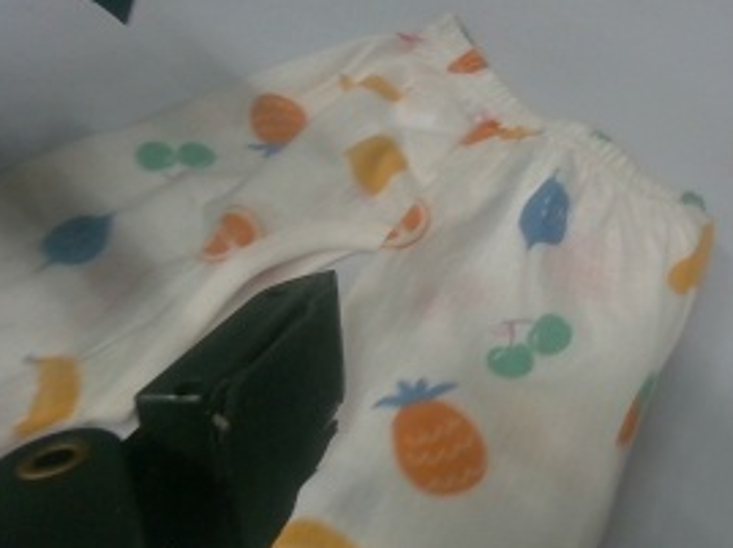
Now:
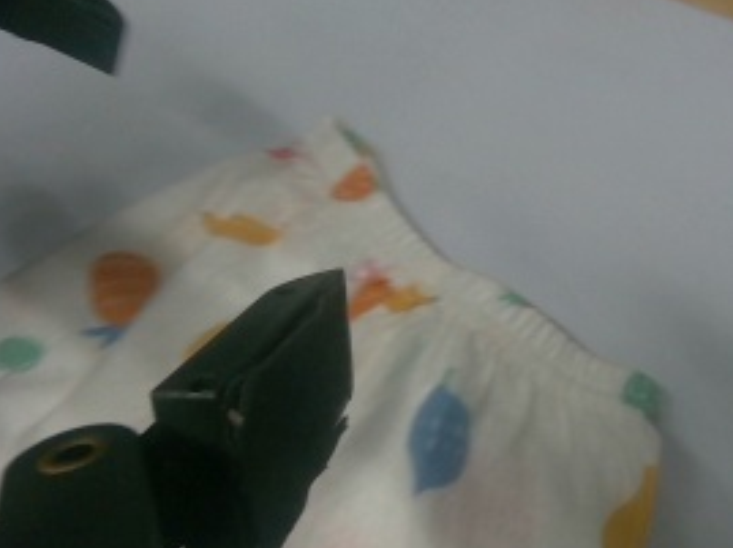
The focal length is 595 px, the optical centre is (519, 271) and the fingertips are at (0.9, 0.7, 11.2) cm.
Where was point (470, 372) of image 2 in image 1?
[570, 173]
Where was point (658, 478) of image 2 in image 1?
[708, 250]
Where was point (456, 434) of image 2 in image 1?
[559, 213]
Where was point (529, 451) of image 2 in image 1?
[610, 234]
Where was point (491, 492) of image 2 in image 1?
[581, 259]
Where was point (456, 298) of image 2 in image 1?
[557, 131]
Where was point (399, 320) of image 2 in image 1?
[511, 144]
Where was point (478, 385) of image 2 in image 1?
[576, 183]
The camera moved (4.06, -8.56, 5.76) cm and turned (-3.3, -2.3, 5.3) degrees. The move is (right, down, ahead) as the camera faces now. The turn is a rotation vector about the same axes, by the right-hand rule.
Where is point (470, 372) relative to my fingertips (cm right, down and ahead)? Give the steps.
In image 1: (570, 173)
Lens distortion: small
Corrected for the turn = (570, 173) rotated by (3.3, 2.3, -5.3) degrees = (584, 132)
Shift in y = 132 − 372 = -240 px
Pixels from centre = 132 − 271 = -139 px
Depth = (focal length × move down − pixels from centre × move ahead) / shift = (595 × (-8.56) − (-139) × 5.76) / (-240) = (-5093.2 − (-800.64)) / (-240) = -4292.56 / (-240) = 17.9 cm
Right of the camera = (x − centre x) × depth / focal length = (470 − 519) × 17.9 / 595 = -1.5 cm
Down from the camera = (y − centre y) × depth / focal length = (372 − 271) × 17.9 / 595 = 3.0 cm
From the fingertips = (right, down, depth) − fingertips = (-1.5, 3.0, 17.9) − (0.9, 0.7, 11.2) = (-2.4, 2.3, 6.7) cm
Between the fingers? no
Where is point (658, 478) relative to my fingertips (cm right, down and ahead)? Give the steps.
In image 1: (708, 250)
Lens distortion: small
Corrected for the turn = (708, 250) rotated by (3.3, 2.3, -5.3) degrees = (731, 196)
Shift in y = 196 − 478 = -282 px
Pixels from centre = 196 − 271 = -75 px
Depth = (focal length × move down − pixels from centre × move ahead) / shift = (595 × (-8.56) − (-75) × 5.76) / (-282) = (-5093.2 − (-432)) / (-282) = -4661.2 / (-282) = 16.5 cm
Right of the camera = (x − centre x) × depth / focal length = (658 − 519) × 16.5 / 595 = 3.9 cm
Down from the camera = (y − centre y) × depth / focal length = (478 − 271) × 16.5 / 595 = 5.7 cm
From the fingertips = (right, down, depth) − fingertips = (3.9, 5.7, 16.5) − (0.9, 0.7, 11.2) = (3.0, 5.0, 5.3) cm
Between the fingers? no
